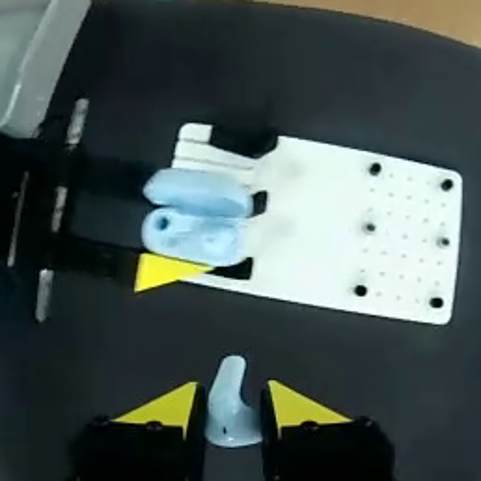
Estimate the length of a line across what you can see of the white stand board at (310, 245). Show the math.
Physical size ≈ 15.5 cm
Edges: (301, 302), (327, 145)
Size in the image = √((327 − 301)² + (302 − 145)²) = 159 px
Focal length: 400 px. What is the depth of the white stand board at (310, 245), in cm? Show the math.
Distance from the camera = focal length × physical size / size in the image = 400 × 15.5 / 159 = 39.0 cm
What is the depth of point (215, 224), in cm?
18.0
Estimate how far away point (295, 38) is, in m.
0.408
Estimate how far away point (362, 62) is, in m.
0.399
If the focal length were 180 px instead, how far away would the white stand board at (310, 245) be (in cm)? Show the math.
Distance from the camera = focal length × physical size / size in the image = 180 × 15.5 / 159 = 17.5 cm
